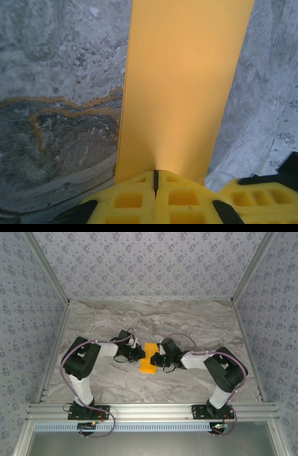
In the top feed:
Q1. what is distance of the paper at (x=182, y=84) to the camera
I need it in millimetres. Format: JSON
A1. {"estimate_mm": 87}

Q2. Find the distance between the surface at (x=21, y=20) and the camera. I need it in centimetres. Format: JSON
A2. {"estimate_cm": 3.7}

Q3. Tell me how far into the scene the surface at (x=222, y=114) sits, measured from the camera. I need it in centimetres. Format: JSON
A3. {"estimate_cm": 14.6}

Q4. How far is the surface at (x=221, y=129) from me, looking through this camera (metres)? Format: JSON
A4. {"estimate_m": 0.155}

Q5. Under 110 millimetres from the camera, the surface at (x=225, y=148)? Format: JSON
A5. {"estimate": false}

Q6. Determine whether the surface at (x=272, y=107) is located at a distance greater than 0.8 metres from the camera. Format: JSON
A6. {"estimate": false}

